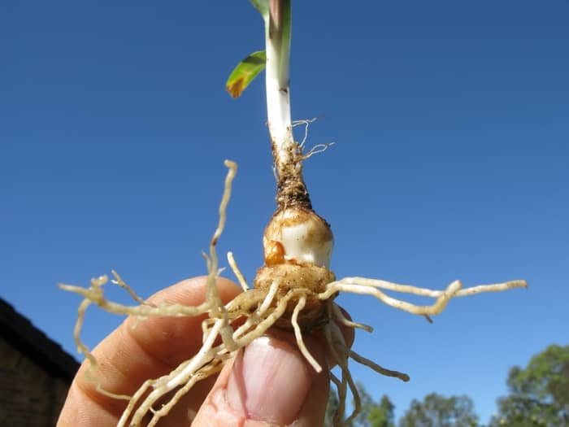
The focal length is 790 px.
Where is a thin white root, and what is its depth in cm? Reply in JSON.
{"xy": [415, 290], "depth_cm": 13.2}
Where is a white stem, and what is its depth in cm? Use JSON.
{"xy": [278, 103], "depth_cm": 16.0}
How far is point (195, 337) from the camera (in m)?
0.176
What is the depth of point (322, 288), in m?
0.142
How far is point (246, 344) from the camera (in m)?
0.135
